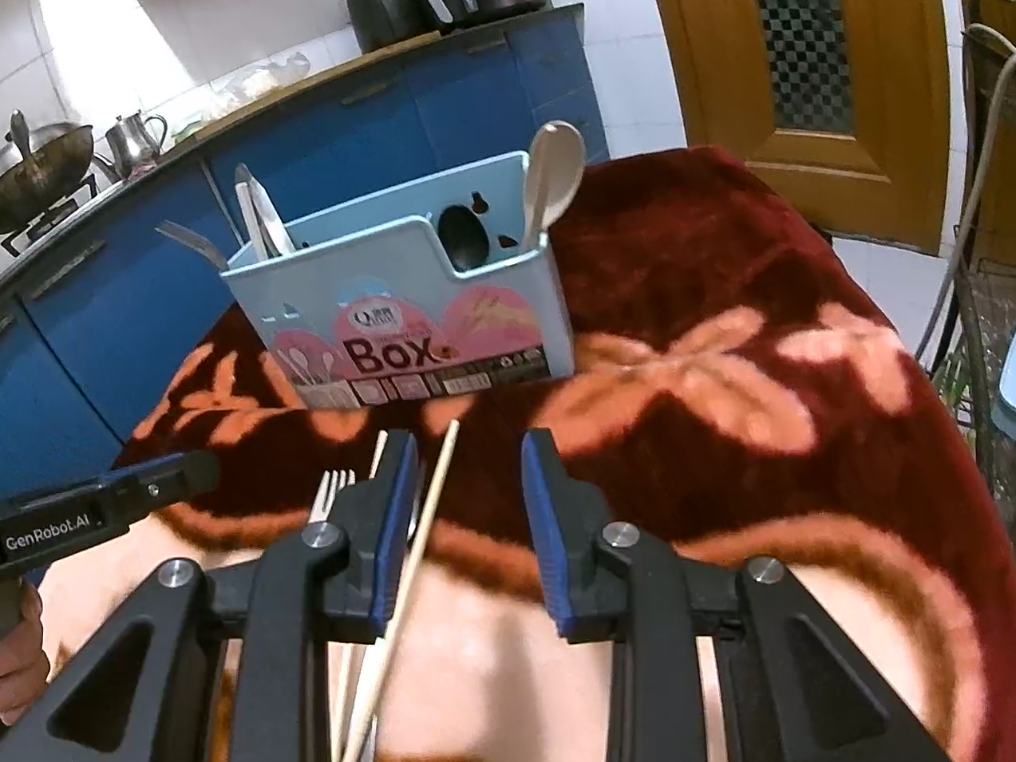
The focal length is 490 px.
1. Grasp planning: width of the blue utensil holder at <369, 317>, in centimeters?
About 12.7 centimeters
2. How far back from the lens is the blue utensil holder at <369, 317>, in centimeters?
About 25.8 centimeters
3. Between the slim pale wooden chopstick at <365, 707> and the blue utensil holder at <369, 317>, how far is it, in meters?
About 0.190 meters
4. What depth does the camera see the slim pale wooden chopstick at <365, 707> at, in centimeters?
About 14.0 centimeters
